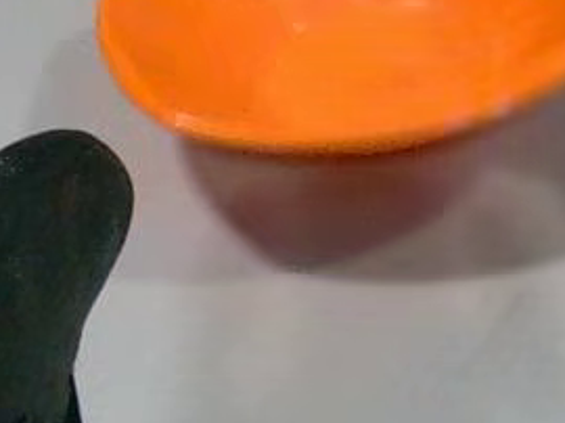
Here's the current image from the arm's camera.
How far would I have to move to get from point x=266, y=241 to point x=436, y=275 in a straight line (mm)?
55 millimeters
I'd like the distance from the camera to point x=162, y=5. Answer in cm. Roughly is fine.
32 centimeters
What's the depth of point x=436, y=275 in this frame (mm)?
256 millimeters
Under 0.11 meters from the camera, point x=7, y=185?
Yep
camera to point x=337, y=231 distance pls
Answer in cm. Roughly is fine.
27 centimeters
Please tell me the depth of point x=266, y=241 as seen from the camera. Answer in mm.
275 millimeters
